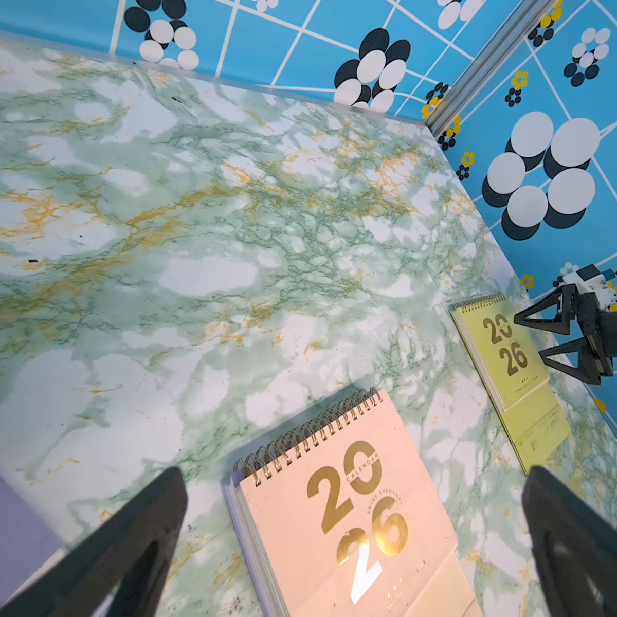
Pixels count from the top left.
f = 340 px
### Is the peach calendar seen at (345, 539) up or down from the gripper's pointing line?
down

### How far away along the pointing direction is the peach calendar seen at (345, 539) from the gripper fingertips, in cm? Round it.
9

